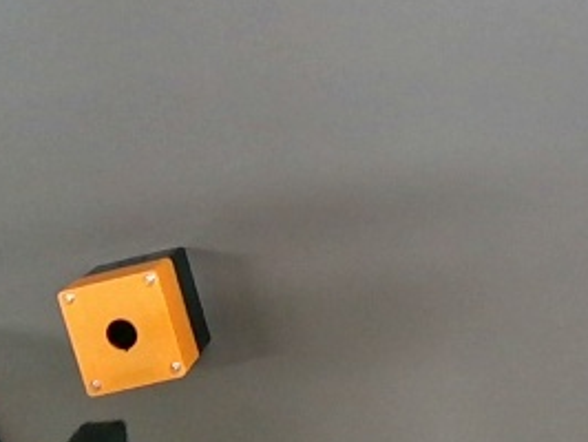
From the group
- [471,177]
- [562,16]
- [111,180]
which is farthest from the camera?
[111,180]

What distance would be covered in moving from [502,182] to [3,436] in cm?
43.6

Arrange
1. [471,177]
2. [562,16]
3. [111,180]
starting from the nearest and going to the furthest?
1. [562,16]
2. [471,177]
3. [111,180]

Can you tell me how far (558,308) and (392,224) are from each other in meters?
0.138

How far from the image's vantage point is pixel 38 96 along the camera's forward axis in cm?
66.1

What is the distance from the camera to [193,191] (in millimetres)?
655

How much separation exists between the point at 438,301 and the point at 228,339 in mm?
162

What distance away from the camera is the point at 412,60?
0.600m

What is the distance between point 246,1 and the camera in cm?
61.4

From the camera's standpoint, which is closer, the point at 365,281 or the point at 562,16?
the point at 562,16

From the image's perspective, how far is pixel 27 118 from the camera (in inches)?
26.23

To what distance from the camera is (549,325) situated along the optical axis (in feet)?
2.059

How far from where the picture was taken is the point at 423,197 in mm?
623

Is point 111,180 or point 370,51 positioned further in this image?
point 111,180

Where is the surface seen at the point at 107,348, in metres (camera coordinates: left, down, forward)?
(0.124, 0.085, 0.626)

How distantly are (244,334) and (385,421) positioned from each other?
0.126 m

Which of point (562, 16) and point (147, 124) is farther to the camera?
point (147, 124)

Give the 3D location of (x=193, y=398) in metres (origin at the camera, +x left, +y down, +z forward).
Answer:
(0.073, 0.134, 0.695)

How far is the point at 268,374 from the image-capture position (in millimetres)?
679

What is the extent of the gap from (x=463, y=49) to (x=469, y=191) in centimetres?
10.3

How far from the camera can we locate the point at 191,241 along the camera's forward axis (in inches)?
26.19

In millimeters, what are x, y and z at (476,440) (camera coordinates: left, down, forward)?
(-140, 167, 660)

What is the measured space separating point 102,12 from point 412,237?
0.913 ft
